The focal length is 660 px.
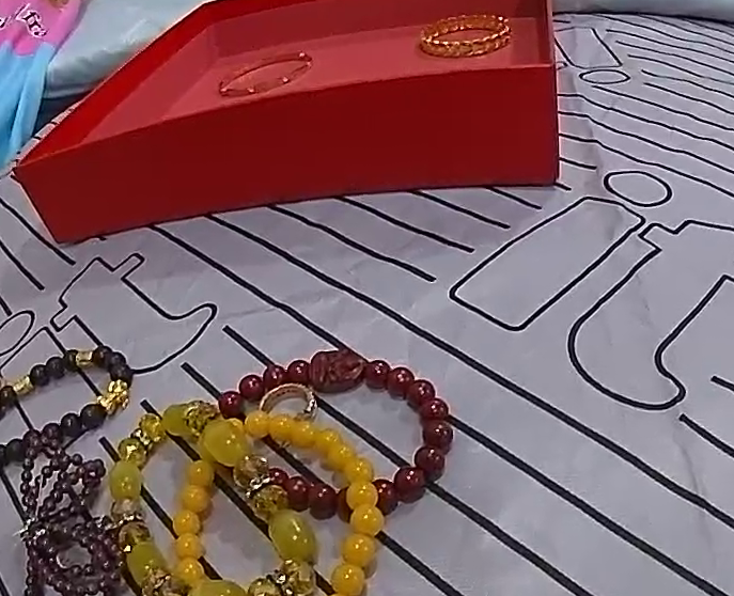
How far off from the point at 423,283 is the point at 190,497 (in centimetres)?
10.0

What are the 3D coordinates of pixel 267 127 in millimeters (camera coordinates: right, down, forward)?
(-38, -67, 250)

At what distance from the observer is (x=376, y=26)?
0.442 m

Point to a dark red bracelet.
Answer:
(410,411)

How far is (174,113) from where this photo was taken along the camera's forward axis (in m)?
0.403

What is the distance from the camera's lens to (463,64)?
361 mm

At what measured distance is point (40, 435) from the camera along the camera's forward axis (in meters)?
0.204

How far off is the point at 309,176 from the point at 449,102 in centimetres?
6.5

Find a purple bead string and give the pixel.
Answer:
(63,557)

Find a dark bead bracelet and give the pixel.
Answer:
(45, 400)

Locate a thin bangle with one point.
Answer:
(265, 76)

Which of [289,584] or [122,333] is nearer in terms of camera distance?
[289,584]

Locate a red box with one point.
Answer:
(323, 140)

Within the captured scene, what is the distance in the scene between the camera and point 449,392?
0.591 feet

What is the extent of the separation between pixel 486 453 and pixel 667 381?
55mm

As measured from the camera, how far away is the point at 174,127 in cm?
25.4

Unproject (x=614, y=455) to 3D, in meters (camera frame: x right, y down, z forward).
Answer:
(0.062, 0.037, 0.153)

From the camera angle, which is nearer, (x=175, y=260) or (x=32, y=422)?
(x=32, y=422)

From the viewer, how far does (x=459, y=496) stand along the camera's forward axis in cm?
15.4

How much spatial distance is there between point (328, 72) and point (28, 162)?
0.190m

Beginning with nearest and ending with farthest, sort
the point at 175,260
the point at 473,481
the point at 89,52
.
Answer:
the point at 473,481 < the point at 175,260 < the point at 89,52

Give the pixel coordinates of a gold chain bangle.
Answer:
[465,35]

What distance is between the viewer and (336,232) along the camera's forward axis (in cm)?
25.1
